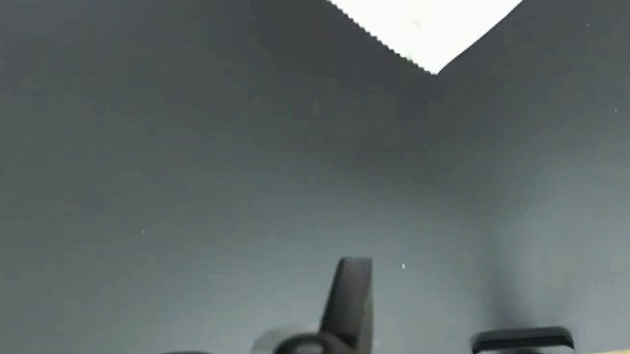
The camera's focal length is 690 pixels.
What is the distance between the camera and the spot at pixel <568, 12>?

approx. 332 mm

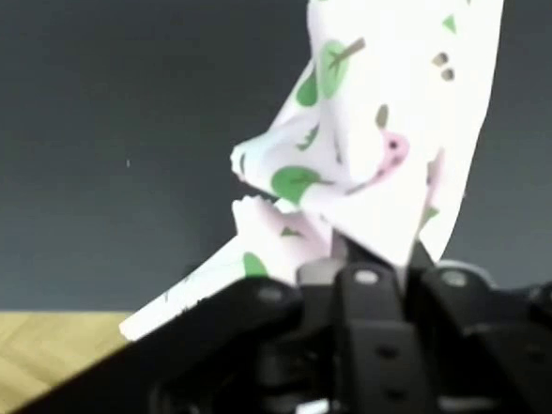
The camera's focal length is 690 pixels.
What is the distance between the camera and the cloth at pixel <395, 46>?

approx. 153 mm

